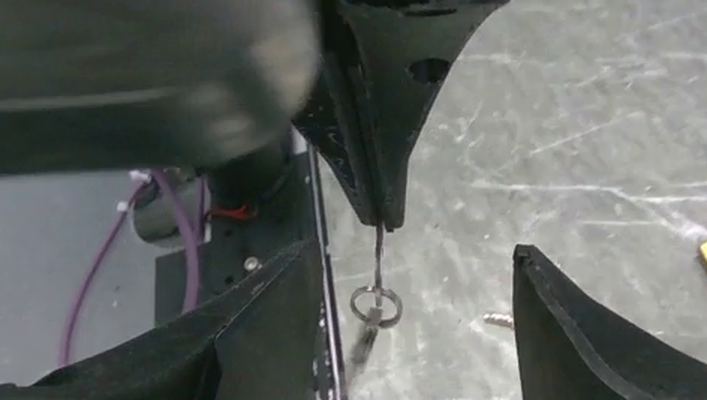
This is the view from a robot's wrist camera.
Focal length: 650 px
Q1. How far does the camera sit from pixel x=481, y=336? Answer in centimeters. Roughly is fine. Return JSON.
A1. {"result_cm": 44}

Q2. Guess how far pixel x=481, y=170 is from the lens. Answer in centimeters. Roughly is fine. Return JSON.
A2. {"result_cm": 51}

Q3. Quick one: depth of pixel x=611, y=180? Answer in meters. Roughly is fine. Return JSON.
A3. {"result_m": 0.47}

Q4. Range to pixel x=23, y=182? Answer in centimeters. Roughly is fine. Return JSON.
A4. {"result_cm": 61}

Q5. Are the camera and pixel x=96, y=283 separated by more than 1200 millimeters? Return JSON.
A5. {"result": false}

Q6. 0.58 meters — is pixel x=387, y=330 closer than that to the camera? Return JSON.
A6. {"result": true}

